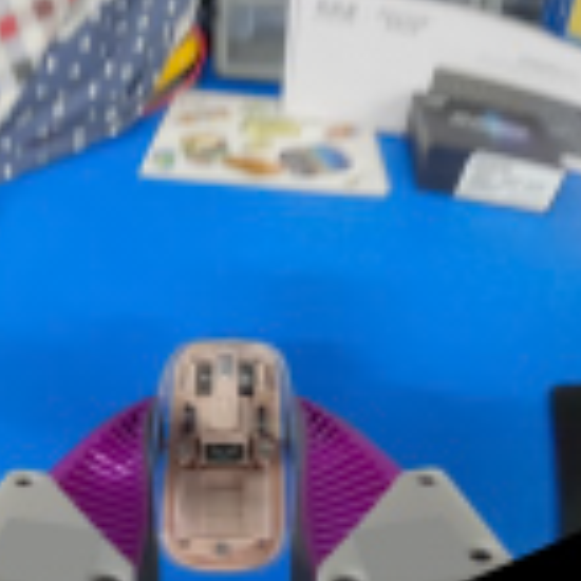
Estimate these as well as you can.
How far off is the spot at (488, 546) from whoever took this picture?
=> ~3.1 inches
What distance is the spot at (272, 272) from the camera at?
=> ~12.5 inches
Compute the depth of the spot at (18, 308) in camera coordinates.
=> ~10.6 inches
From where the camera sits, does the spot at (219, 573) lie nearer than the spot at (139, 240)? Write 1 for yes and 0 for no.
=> 1
